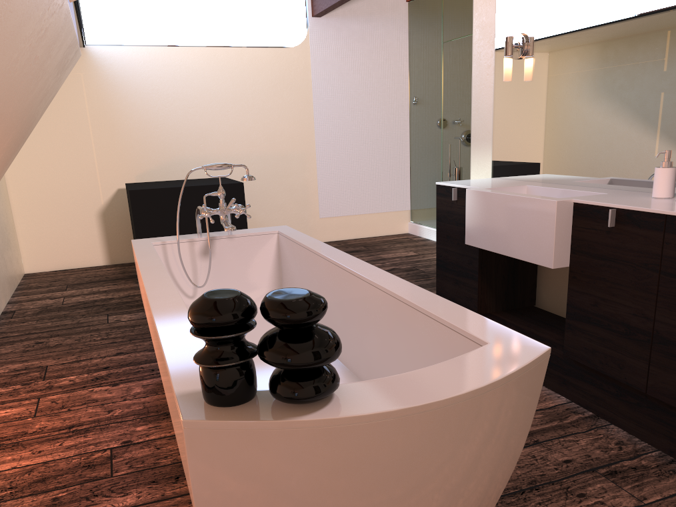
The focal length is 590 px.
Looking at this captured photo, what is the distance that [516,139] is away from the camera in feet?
10.2

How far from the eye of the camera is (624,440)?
7.03ft

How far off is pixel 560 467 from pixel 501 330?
0.88 m

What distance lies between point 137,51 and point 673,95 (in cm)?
450

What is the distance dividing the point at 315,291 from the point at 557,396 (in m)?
1.13

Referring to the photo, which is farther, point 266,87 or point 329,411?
point 266,87

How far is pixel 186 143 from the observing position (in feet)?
18.4

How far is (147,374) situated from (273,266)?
825 mm

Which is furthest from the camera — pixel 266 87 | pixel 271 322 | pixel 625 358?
pixel 266 87

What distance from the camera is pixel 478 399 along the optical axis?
1.12m

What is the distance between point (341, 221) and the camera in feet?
20.7

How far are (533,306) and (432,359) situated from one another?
66.2 inches

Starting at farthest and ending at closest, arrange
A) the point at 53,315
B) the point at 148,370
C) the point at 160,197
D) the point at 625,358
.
the point at 160,197 → the point at 53,315 → the point at 148,370 → the point at 625,358

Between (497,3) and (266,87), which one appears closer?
(497,3)

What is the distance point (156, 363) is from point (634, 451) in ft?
7.32

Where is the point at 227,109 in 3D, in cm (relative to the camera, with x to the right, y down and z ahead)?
(-105, -137, 569)

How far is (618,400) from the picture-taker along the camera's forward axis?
7.27ft

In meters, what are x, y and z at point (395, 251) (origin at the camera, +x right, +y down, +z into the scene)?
(0.55, -0.01, 5.64)

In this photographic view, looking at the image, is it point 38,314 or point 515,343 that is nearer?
point 515,343

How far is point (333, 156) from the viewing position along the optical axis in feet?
20.2

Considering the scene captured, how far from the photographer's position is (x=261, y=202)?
5963mm

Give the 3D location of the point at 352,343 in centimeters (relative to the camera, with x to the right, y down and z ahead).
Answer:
(5, 33, 215)

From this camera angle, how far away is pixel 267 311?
1022 millimetres
